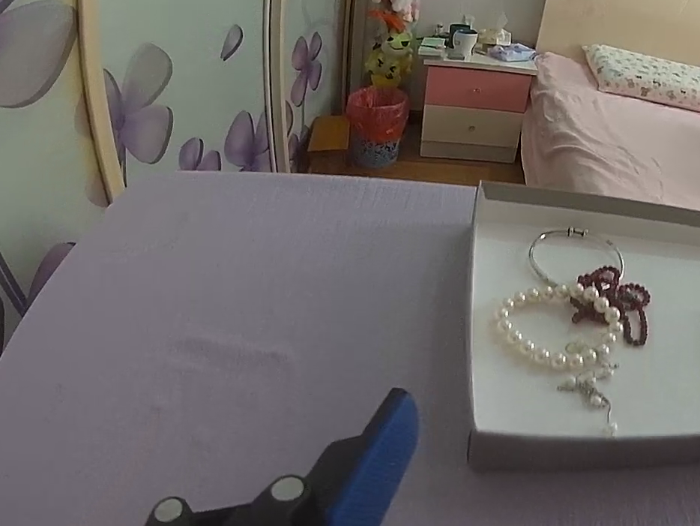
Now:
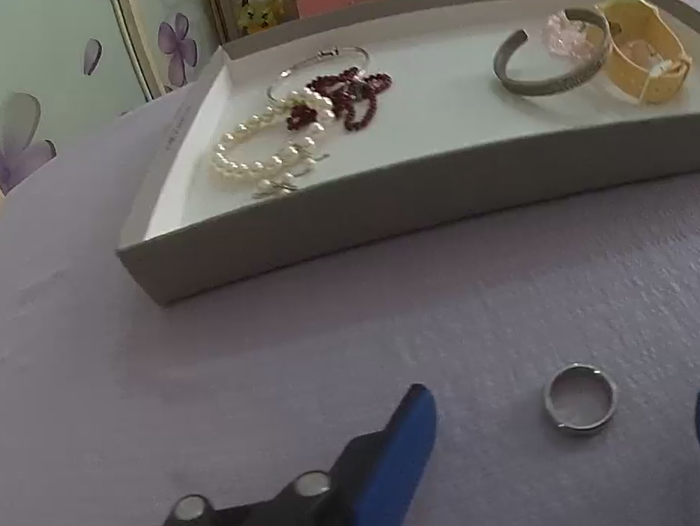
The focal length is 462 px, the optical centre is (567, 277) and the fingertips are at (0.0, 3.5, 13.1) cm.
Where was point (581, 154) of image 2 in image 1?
out of view
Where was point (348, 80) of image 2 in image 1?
[615, 283]
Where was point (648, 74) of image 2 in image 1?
out of view
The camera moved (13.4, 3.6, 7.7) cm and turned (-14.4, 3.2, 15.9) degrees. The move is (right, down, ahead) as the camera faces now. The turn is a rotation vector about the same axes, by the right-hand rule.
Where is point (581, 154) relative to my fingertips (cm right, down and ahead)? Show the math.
Same point in image 1: out of view, so can't triangulate
Estimated depth ≈ 16.9 cm
Right of the camera = (x − centre x) × depth / focal length = (581 − 567) × 16.9 / 462 = 0.5 cm
Down from the camera = (y − centre y) × depth / focal length = (154 − 277) × 16.9 / 462 = -4.5 cm
From the fingertips = (right, down, depth) − fingertips = (0.5, -4.5, 16.9) − (0.0, 3.5, 13.1) = (0.5, -8.0, 3.8) cm
Between the fingers? no
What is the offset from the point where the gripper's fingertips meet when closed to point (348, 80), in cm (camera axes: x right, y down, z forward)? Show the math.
Same point in image 1: (615, 283)
Lens distortion: too large to triangulate
Estimated depth ≈ 23.1 cm
Right of the camera ≈ -12.8 cm
Down from the camera ≈ -11.5 cm
From the fingertips = (right, down, depth) − fingertips = (-12.8, -11.5, 23.1) − (0.0, 3.5, 13.1) = (-12.8, -15.0, 10.0) cm
Between the fingers? no
